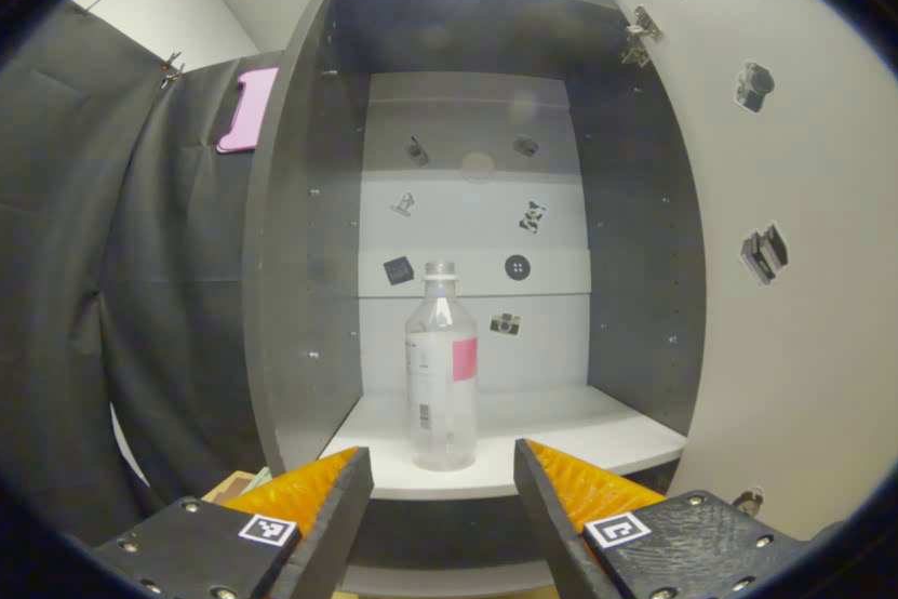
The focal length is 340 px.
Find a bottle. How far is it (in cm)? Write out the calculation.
Location: (441, 370)
Edges: (407, 367), (477, 366)
Size in the image = sqrt((477 - 407)^2 + (367 - 366)^2) = 70 px
Physical size ≈ 6.0 cm
Depth = focal length * physical size / size in the image = 340 * 6.0 / 70 = 29.1 cm
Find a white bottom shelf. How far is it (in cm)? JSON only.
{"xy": [595, 428], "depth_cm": 33.5}
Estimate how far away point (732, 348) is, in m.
0.203
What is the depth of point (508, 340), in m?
0.532
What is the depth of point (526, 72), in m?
0.555
